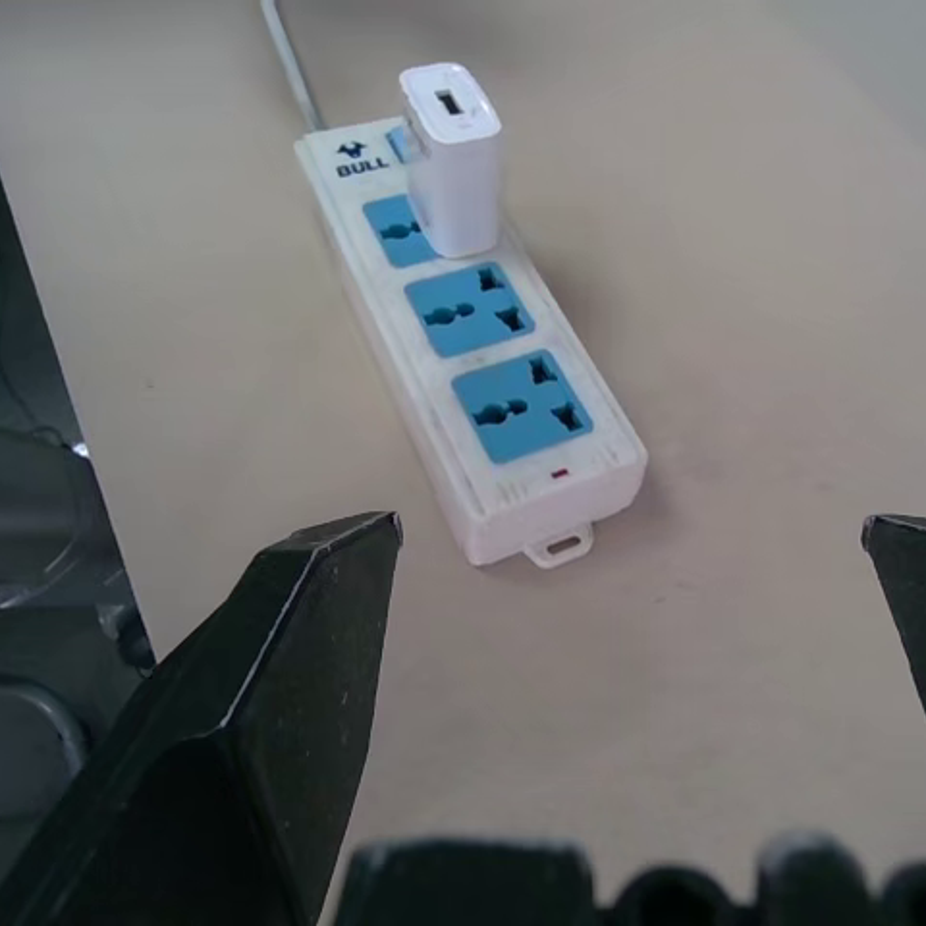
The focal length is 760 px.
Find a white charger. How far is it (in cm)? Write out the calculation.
Location: (452, 157)
Edge pixels: (447, 65), (461, 257)
Size in the image = √((461 − 447)² + (257 − 65)²) = 193 px
Actual size ≈ 5.7 cm
Distance = focal length × actual size / size in the image = 760 × 5.7 / 193 = 22.4 cm
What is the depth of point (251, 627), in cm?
6.6
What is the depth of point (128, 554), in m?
0.223
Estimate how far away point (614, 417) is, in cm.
22.9
